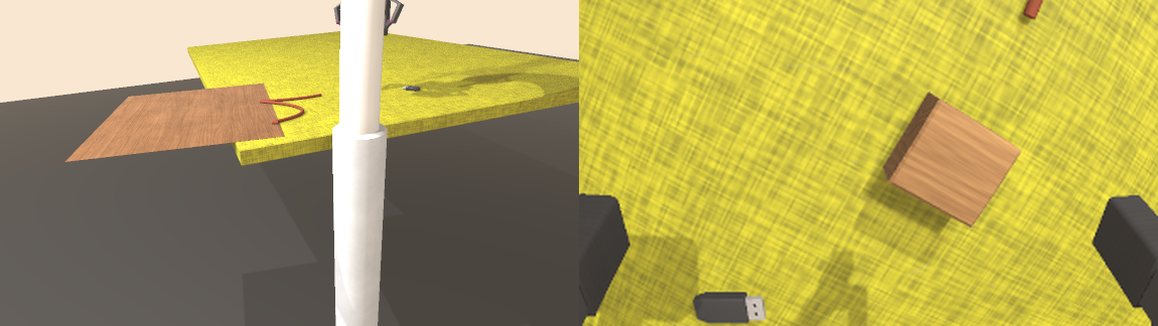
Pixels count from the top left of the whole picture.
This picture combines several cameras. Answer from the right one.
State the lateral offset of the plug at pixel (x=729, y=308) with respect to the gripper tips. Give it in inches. 2.3 inches to the left
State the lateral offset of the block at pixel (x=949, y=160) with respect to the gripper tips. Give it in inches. 1.8 inches to the right
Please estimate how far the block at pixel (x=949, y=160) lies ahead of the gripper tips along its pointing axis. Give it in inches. 4.0 inches
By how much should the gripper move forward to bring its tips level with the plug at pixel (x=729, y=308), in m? 0.100 metres
